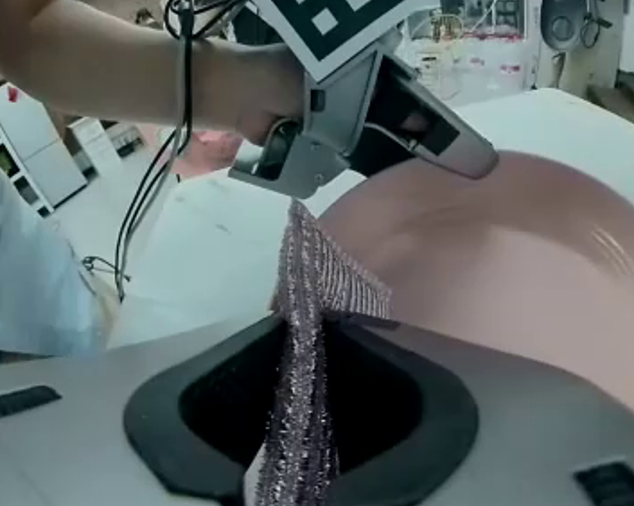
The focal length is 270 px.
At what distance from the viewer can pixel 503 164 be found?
0.16 metres

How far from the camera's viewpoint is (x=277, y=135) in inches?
6.16

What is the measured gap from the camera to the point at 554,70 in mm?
1715

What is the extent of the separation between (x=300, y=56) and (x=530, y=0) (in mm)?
3313

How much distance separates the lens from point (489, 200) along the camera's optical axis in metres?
0.18

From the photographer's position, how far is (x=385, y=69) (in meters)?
0.11

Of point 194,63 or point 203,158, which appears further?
point 203,158

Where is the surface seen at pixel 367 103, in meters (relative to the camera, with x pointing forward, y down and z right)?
(0.113, -0.070, 0.025)

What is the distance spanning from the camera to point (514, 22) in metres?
1.88

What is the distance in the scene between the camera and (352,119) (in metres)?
0.12

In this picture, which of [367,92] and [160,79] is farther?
[160,79]

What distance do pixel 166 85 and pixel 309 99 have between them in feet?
0.36

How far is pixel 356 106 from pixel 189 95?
0.11 meters

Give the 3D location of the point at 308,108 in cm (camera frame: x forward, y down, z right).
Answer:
(11.5, -6.7, -0.4)

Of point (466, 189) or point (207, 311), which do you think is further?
point (207, 311)

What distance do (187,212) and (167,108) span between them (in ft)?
0.64

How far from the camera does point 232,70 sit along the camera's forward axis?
131 mm
